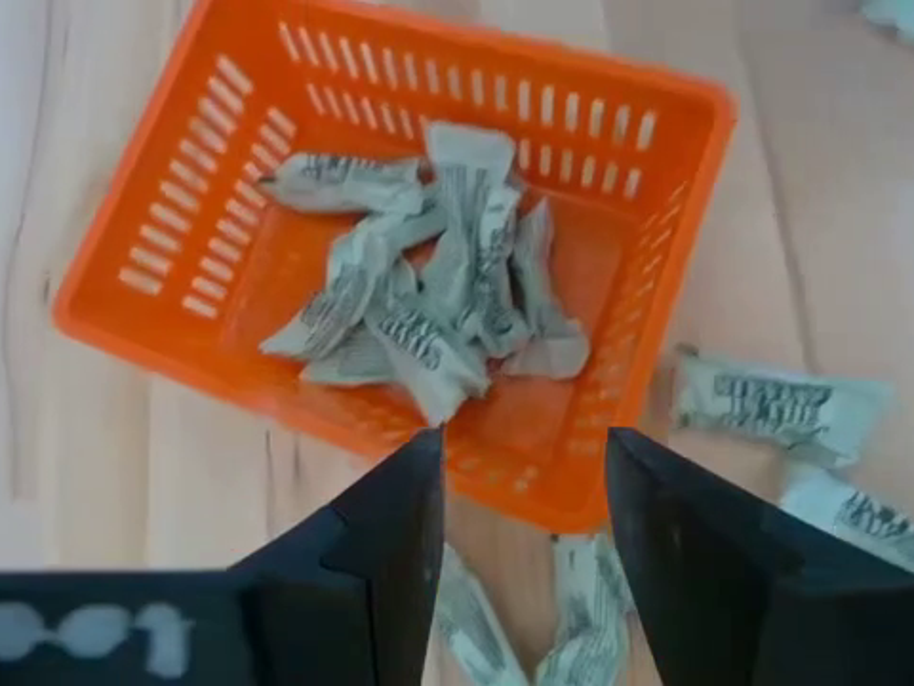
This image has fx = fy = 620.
Prompt: camera frame (x right, y up, z backward): where is the pale green sachet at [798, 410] relative to the fingertip point, in millimeters?
Response: 84, 1, -68

